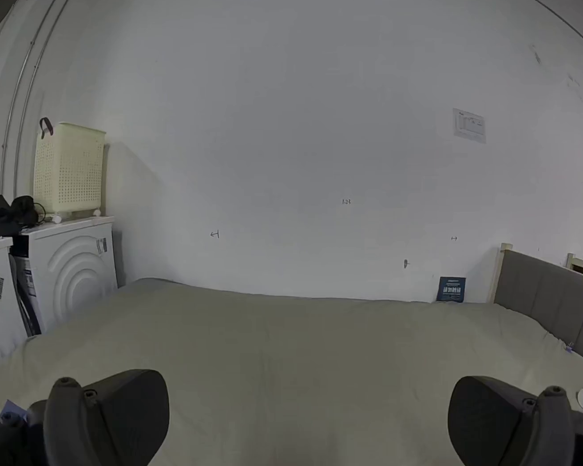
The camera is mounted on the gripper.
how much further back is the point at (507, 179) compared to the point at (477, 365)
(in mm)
The gap is 533 millimetres.
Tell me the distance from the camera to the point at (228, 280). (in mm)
Its depth is about 1276 millimetres.
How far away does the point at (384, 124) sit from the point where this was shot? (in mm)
Somewhere near 1128 millimetres.
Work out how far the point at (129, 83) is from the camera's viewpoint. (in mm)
I'd say 1184 millimetres.
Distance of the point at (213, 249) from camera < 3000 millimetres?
yes
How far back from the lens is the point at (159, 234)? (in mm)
Close to 1281 millimetres.
